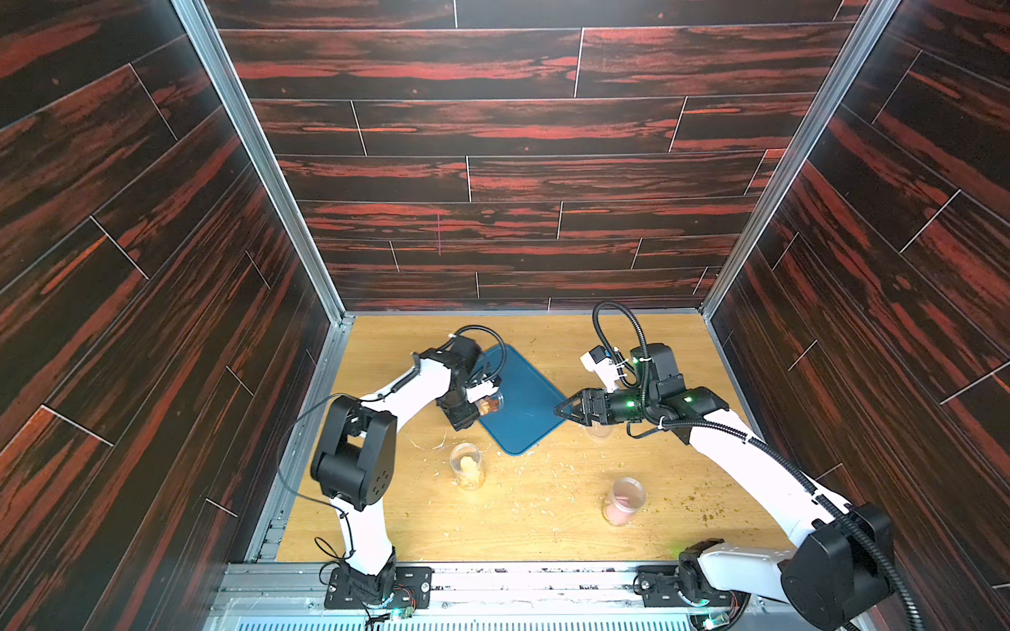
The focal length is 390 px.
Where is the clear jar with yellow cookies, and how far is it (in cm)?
(466, 460), 86.2 cm
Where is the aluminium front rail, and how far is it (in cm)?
(471, 596), 75.1 cm
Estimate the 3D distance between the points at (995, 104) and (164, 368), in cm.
127.9
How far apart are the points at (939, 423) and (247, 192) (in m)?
1.331
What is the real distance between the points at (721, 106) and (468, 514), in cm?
101.2
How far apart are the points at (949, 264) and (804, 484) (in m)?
0.439
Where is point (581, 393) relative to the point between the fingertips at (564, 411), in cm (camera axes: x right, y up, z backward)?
1.7, 4.5, 8.7
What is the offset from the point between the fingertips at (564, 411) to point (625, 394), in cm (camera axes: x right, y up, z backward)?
9.5, 4.3, 8.3
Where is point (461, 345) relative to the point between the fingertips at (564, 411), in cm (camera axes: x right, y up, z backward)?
-20.6, 13.1, -1.7
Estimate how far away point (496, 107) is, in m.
0.785
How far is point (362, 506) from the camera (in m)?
0.514
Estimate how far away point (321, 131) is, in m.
0.822
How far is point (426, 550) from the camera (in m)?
0.800
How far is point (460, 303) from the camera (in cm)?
122.6
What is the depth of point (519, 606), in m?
0.731
